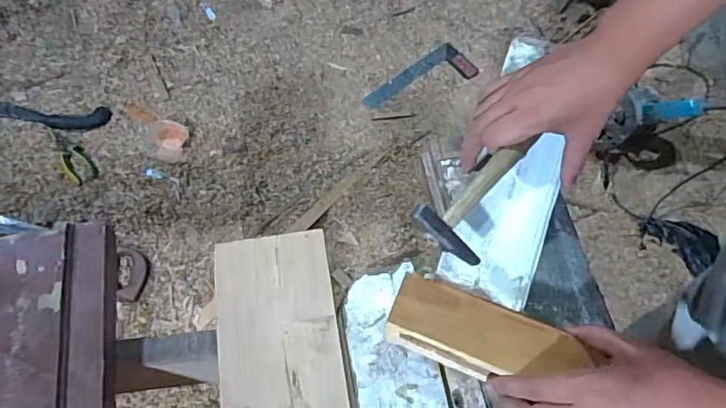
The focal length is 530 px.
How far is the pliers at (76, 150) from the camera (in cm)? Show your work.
Opposite edges: (52, 130), (84, 181)
Actual size parallel to the image plane ≈ 13.8 cm
Size in pixels = √((84 - 52)² + (181 - 130)²) = 60 px
Depth = focal length · actual size / size in pixels = 530 · 13.8 / 60 = 121.9 cm
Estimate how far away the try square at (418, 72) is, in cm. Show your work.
Opposite edges: (362, 101), (477, 67)
Actual size parallel to the image plane ≈ 30.9 cm
Size in pixels = √((477 - 362)² + (101 - 67)²) = 120 px
Depth = focal length · actual size / size in pixels = 530 · 30.9 / 120 = 136.5 cm
